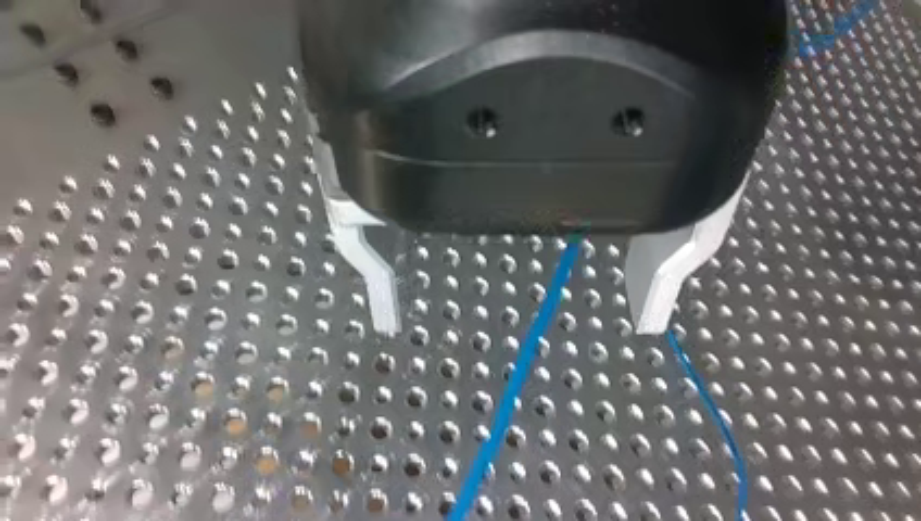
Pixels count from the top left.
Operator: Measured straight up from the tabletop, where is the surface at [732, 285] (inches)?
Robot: 0.0 in
